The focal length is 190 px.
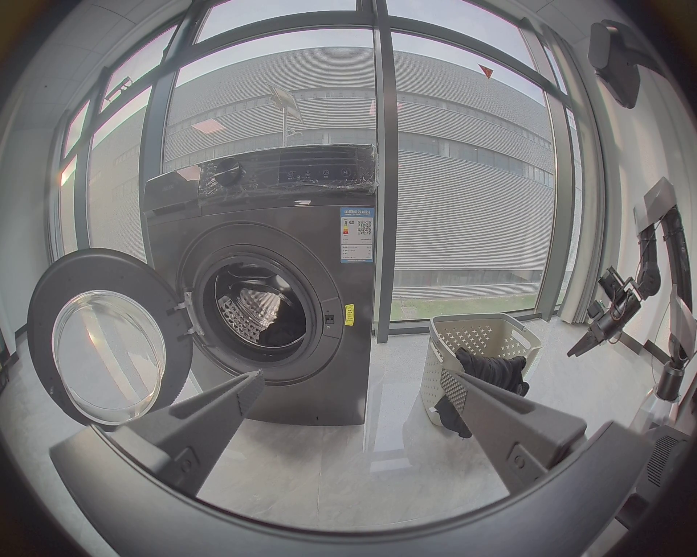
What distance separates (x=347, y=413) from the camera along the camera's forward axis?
54.3cm

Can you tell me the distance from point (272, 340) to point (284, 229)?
405 millimetres

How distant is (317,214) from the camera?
1.157 ft

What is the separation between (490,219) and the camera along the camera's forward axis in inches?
38.89

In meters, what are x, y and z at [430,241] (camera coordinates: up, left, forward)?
(0.209, -0.472, 1.023)

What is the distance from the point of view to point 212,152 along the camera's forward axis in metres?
0.817

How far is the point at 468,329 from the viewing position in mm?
670

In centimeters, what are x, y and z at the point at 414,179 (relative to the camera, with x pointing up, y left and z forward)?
(52.7, -35.3, 90.5)

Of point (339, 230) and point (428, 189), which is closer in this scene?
point (339, 230)

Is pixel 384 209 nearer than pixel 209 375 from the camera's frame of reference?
No

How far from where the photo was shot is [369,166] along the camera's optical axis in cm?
32.5

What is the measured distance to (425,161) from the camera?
2.867 ft

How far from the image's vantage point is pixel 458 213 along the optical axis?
3.187 ft

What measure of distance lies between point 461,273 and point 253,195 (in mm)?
1205

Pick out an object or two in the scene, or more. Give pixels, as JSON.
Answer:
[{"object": "drum", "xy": [262, 320]}]

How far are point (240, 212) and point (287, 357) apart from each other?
38.5 cm

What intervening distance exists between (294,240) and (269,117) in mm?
946

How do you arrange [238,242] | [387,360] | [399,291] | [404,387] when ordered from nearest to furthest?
[238,242]
[404,387]
[387,360]
[399,291]
